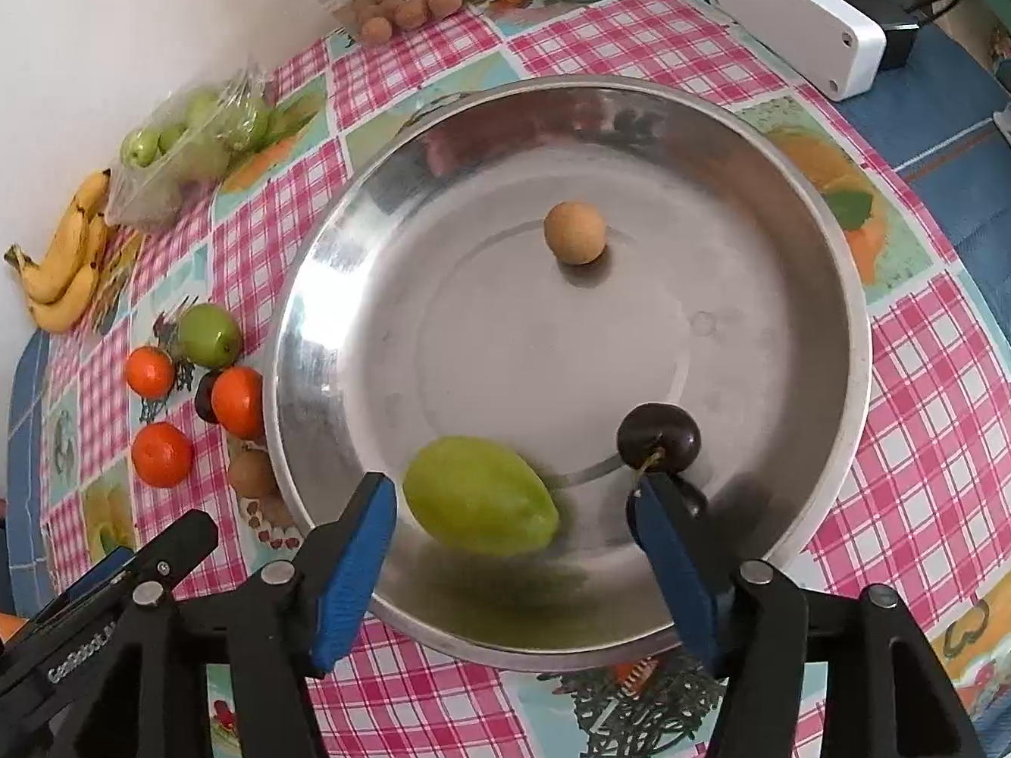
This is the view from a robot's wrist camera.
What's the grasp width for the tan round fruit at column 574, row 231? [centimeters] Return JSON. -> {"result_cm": 2.5}
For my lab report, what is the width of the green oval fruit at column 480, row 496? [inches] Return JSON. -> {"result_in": 2.0}
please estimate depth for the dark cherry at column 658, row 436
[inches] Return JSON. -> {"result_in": 5.6}
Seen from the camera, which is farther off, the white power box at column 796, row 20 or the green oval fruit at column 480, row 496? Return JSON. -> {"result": "white power box"}
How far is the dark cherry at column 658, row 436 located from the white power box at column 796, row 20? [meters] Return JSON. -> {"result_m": 0.232}
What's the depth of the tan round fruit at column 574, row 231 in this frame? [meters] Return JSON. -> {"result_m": 0.174}
